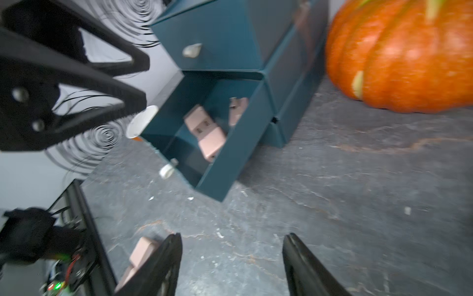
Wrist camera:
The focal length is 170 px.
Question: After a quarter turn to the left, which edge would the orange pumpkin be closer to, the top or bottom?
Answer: top

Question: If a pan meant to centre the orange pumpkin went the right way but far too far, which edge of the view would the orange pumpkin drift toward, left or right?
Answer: left

